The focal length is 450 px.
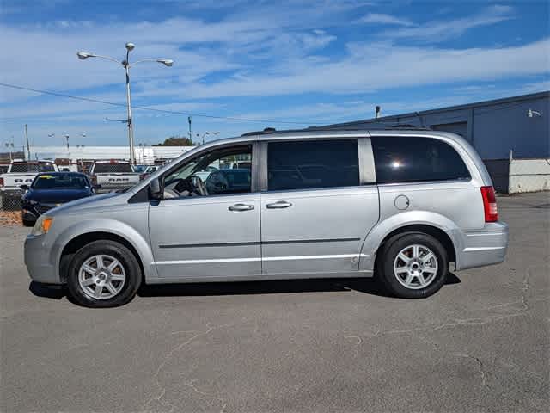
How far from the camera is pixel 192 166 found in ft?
18.6

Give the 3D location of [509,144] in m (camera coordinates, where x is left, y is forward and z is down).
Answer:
(-14.25, 27.52, -3.79)

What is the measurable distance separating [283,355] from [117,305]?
2.25 m

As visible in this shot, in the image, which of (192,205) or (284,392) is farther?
(192,205)

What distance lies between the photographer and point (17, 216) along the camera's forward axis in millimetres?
13680

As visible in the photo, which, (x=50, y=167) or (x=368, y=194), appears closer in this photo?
(x=368, y=194)

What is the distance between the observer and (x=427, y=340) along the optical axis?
4.01 meters

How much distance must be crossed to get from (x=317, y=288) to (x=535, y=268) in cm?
327

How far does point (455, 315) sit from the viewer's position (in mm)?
4633

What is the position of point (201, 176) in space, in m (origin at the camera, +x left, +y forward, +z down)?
(0.95, 5.84, -0.38)

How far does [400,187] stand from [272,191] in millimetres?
1433

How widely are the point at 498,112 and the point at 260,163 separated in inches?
1079

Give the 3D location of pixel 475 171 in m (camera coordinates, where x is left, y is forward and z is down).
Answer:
(-2.31, 5.21, -0.40)

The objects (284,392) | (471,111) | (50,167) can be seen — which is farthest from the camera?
(471,111)

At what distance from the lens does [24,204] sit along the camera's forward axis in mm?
11320

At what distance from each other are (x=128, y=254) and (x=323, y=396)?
9.20ft

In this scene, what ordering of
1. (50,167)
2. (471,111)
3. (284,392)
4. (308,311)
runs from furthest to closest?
(471,111)
(50,167)
(308,311)
(284,392)

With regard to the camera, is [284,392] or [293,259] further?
[293,259]

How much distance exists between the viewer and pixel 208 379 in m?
3.39

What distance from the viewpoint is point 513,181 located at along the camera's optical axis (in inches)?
760

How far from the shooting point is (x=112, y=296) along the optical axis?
16.5 feet

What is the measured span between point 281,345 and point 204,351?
0.67m

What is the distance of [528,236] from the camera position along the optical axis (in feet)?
29.5
